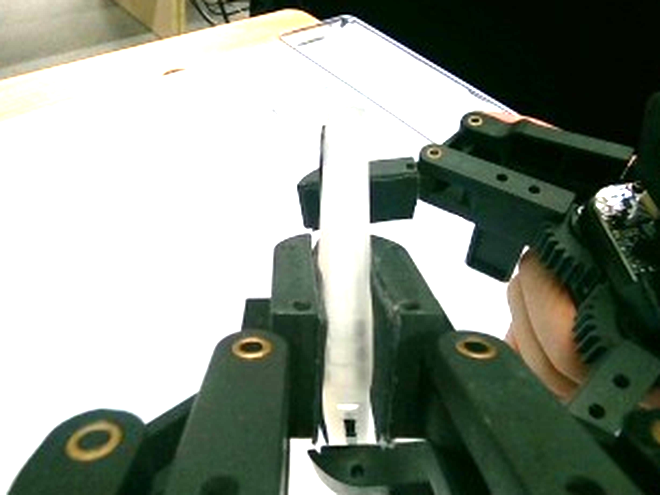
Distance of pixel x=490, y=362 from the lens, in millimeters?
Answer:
~69 millimeters
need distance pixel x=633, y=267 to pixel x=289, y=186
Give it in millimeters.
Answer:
~283 millimeters
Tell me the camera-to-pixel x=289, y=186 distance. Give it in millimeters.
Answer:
~385 millimeters
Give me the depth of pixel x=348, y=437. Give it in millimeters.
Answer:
~91 millimeters
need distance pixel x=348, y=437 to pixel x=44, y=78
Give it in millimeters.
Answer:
~499 millimeters
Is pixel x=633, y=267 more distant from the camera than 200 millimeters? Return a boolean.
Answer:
false
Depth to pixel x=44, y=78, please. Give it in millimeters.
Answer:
~440 millimeters
